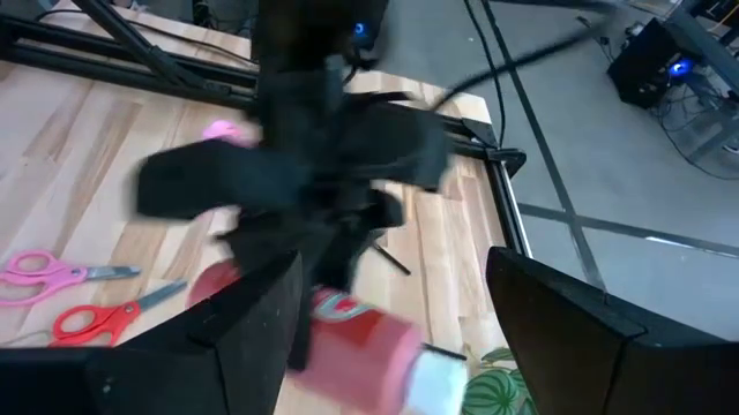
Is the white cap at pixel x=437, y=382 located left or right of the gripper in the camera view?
right
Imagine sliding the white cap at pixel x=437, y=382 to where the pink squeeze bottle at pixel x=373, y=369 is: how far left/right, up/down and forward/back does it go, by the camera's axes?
2.9 centimetres to the left, then 0.5 centimetres up, then 0.1 centimetres forward
